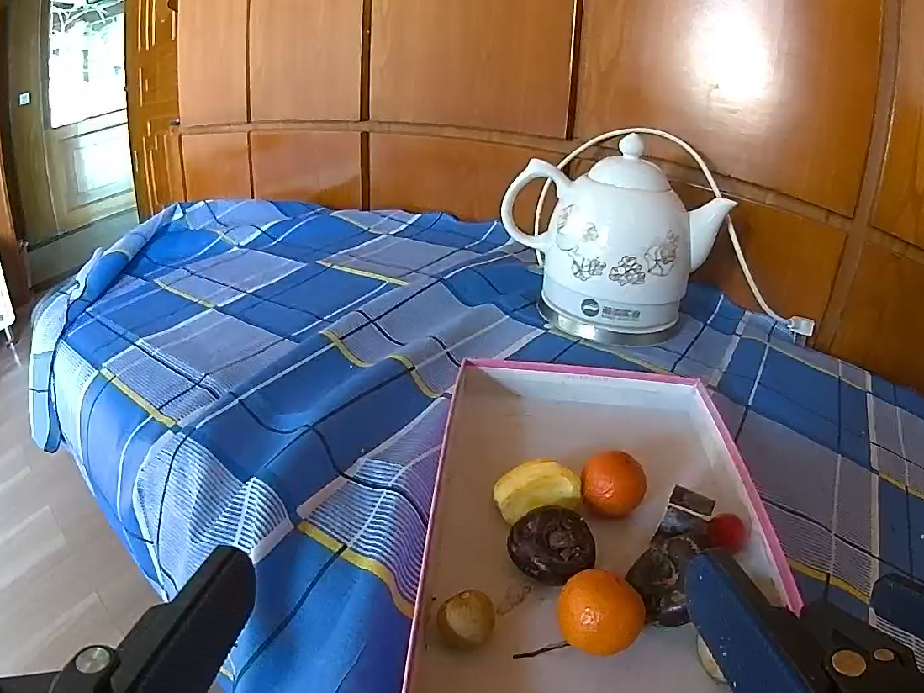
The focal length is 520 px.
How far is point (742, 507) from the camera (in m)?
0.280
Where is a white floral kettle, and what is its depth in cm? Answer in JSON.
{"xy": [620, 249], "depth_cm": 43.9}
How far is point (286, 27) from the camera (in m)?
0.776
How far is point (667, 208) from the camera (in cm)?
43.3
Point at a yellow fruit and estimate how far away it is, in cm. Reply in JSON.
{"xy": [531, 484], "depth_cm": 28.3}
